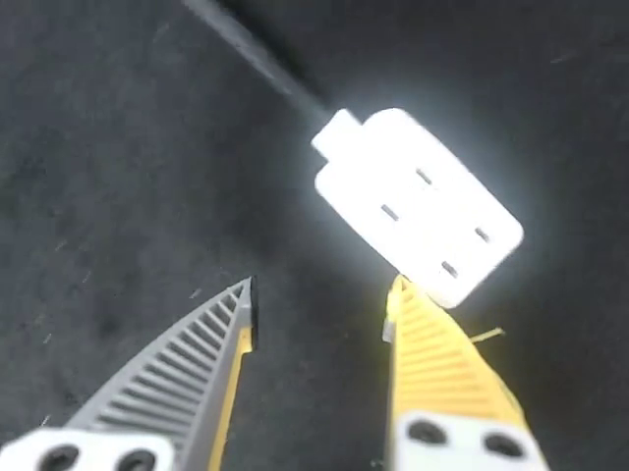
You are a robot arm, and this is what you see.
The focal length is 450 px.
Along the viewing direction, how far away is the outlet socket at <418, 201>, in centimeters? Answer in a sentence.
In this image, the depth of the outlet socket at <418, 201> is roughly 13.4 centimetres.

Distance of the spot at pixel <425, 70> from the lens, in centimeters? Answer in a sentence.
Judging by eye, the spot at pixel <425, 70> is 12.6 centimetres from the camera.

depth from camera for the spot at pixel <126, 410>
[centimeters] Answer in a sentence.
The image puts the spot at pixel <126, 410> at a depth of 8.2 centimetres.

